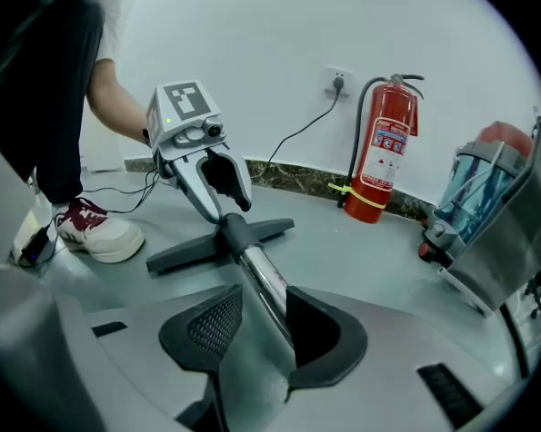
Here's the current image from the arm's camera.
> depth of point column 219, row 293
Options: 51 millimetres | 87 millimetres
87 millimetres
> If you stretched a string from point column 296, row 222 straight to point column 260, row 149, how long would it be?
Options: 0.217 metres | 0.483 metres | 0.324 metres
0.324 metres
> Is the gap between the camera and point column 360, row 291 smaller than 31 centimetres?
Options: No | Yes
Yes
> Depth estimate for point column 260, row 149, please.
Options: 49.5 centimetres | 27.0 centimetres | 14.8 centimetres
49.5 centimetres
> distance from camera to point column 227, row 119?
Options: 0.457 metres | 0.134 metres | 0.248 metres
0.457 metres
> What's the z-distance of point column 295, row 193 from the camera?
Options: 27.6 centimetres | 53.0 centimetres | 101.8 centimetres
53.0 centimetres
